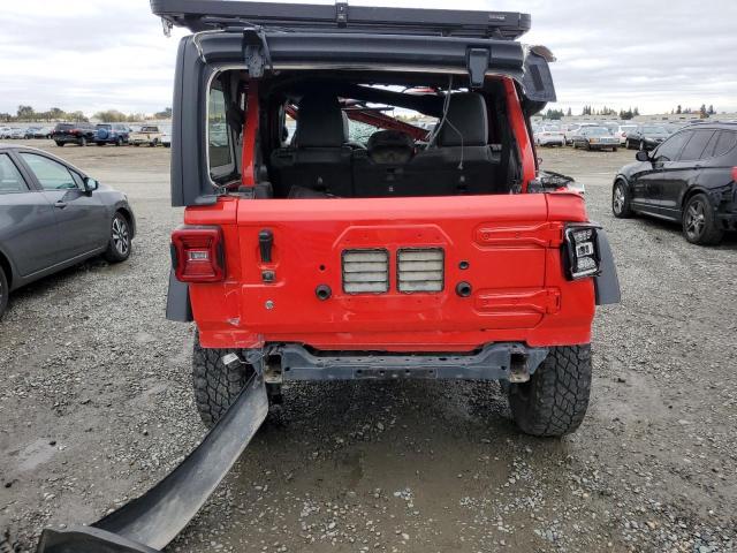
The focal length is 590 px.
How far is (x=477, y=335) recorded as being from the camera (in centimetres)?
279

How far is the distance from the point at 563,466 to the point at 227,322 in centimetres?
198

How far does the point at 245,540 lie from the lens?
2.66 metres

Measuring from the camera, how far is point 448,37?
270 centimetres

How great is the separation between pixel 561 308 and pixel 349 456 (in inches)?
57.5

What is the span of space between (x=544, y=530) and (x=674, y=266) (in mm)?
5686

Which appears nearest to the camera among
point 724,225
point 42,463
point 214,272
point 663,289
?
point 214,272

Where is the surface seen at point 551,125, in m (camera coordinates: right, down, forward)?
(12.15, -10.08, 38.94)

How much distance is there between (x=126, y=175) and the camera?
67.8 ft

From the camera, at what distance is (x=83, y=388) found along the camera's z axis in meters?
4.18

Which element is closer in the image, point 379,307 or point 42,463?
point 379,307

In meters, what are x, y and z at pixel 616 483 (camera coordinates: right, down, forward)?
(1.30, 1.08, 3.06)

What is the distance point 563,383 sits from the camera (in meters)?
3.11

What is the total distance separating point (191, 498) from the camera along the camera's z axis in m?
2.61

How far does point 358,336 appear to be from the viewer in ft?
9.21

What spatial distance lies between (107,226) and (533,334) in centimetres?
617

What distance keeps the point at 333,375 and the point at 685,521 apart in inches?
70.7

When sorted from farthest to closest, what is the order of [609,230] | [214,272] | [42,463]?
1. [609,230]
2. [42,463]
3. [214,272]

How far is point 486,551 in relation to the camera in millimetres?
2574

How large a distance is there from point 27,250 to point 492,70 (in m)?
5.08

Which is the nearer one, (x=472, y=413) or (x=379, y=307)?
(x=379, y=307)

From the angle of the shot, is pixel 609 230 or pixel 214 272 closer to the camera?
pixel 214 272

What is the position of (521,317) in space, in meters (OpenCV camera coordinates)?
(0.71, 0.19, 2.73)
